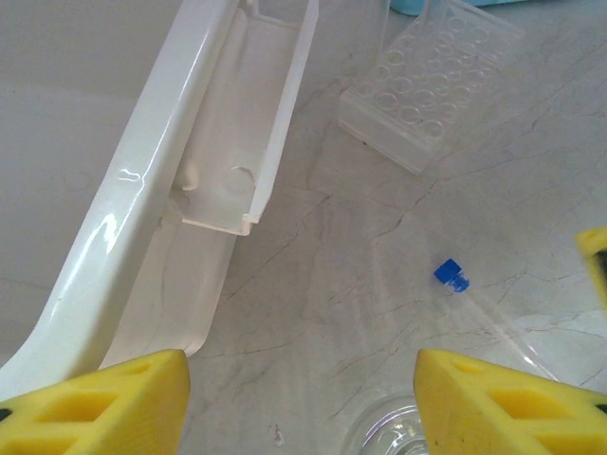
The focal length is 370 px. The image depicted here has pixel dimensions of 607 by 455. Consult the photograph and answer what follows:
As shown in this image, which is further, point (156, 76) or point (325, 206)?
point (325, 206)

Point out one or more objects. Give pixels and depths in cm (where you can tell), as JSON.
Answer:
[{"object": "clear glass vessel", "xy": [387, 431]}, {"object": "table", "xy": [378, 246], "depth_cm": 25.9}]

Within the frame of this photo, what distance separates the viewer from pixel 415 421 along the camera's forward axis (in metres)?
0.218

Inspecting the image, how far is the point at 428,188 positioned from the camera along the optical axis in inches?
10.75

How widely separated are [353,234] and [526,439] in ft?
0.691

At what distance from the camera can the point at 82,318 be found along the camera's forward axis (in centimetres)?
7.7

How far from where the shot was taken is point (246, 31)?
0.465ft

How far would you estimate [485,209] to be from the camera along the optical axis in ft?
0.869

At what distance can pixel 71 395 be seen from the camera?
0.227 ft

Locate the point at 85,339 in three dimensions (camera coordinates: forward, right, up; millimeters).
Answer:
(76, -44, -23)

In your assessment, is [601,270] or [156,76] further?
[601,270]

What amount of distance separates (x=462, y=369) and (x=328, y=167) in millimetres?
219

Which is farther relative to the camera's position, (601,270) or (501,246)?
(501,246)

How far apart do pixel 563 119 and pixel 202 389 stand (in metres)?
0.331

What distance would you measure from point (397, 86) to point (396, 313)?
16.1 cm

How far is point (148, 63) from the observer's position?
330 millimetres

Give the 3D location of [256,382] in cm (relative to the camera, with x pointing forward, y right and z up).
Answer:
(23.1, -2.6, -9.6)

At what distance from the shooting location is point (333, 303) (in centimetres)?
24.6
